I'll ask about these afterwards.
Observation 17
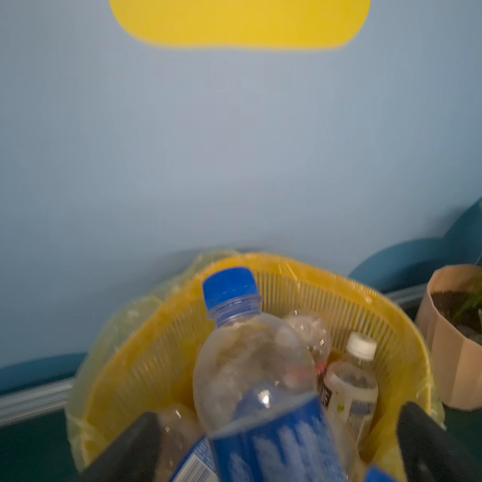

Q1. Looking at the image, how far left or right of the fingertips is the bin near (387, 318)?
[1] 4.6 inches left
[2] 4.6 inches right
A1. [2] 4.6 inches right

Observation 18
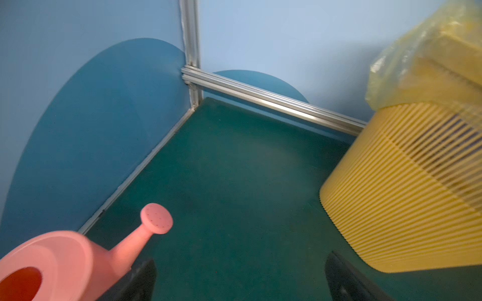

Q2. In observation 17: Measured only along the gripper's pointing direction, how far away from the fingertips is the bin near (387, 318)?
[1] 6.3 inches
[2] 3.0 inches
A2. [1] 6.3 inches

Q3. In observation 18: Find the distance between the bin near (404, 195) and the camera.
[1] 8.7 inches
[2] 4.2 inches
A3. [1] 8.7 inches

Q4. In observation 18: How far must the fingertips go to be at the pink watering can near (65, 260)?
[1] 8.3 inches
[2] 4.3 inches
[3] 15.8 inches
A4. [1] 8.3 inches

